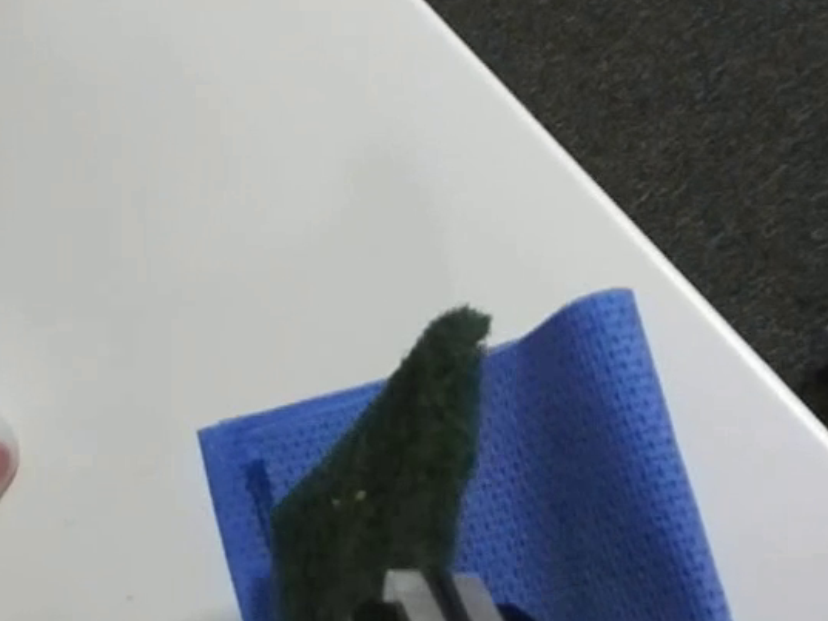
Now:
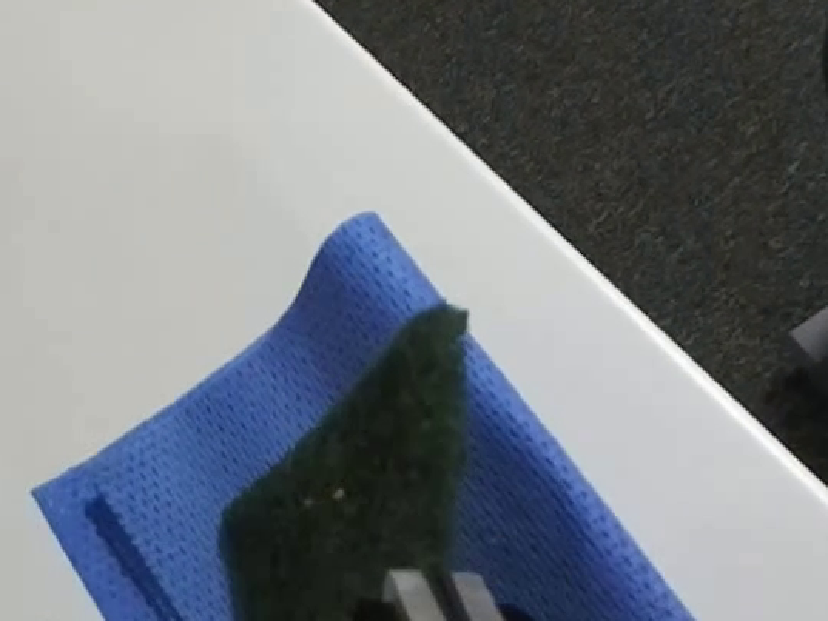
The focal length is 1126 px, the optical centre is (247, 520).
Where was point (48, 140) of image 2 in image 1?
[143, 116]
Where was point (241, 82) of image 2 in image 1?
[344, 72]
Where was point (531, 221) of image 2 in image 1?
[635, 237]
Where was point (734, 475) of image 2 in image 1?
[825, 503]
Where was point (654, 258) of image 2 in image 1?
[694, 242]
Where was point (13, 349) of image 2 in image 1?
[101, 324]
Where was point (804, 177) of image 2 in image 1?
out of view
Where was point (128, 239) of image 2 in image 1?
[223, 223]
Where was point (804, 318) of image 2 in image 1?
out of view
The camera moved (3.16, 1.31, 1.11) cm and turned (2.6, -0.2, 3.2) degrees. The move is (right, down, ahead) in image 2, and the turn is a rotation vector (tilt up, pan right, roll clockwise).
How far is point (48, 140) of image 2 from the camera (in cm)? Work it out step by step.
Match in image 1: (143, 116)
Lens distortion: small
Without the rotation = (143, 116) rotated by (-2.6, 0.2, -3.2) degrees = (128, 179)
Parallax in x = 128 - 48 = 80 px
Pixels from centre = 128 - 247 = -119 px
Depth = (focal length * move right - pixels from centre * move ahead) / parallax = (1126 * 3.16 - (-119) * 1.11) / 80 = (3558.16 - (-132.09)) / 80 = 3690.25 / 80 = 46.1 cm
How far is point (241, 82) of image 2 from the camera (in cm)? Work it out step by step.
Match in image 1: (344, 72)
Lens distortion: small
Without the rotation = (344, 72) rotated by (-2.6, 0.2, -3.2) degrees = (323, 125)
Parallax in x = 323 - 241 = 82 px
Pixels from centre = 323 - 247 = 76 px
Depth = (focal length * move right - pixels from centre * move ahead) / parallax = (1126 * 3.16 - 76 * 1.11) / 82 = (3558.16 - 84.36) / 82 = 3473.8 / 82 = 42.4 cm
